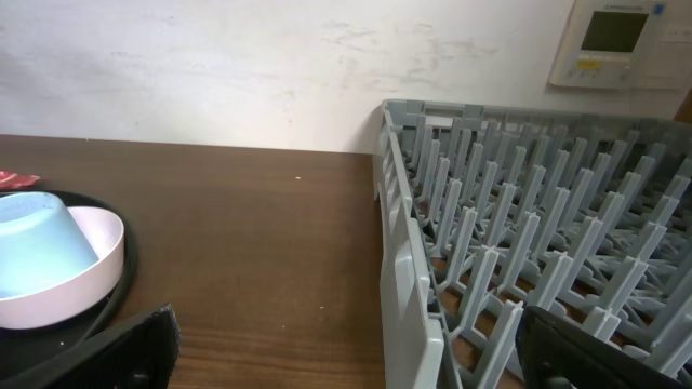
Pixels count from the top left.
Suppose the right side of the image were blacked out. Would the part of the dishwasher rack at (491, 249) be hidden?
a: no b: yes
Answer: b
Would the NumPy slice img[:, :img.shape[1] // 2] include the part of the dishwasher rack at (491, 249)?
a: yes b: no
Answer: b
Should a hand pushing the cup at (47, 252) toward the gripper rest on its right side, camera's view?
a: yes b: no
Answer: b
